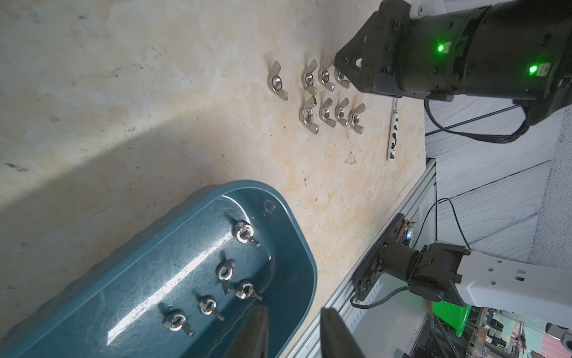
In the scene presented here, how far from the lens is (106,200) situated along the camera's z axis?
0.152 metres

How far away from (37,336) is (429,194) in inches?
28.44

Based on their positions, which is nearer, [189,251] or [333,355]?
[333,355]

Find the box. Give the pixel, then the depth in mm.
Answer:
(304, 255), 204 mm

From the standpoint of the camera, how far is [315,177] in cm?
28.9

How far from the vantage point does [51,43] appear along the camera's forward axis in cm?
12.9

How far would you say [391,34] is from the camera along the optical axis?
0.604ft

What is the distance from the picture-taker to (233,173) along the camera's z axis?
0.212m

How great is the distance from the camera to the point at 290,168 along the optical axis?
0.259 m

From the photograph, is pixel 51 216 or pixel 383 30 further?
pixel 383 30

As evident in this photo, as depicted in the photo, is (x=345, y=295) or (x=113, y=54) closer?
(x=113, y=54)

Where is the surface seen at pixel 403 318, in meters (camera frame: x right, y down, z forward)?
(0.350, 0.389, 0.609)

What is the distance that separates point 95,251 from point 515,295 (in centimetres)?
45.8

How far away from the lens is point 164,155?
6.78 inches

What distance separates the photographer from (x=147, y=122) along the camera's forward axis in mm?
163

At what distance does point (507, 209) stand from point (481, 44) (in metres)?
0.624

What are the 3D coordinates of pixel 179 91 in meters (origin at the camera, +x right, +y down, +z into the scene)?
(-0.085, -0.065, 0.174)

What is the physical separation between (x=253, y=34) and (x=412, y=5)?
0.452 ft
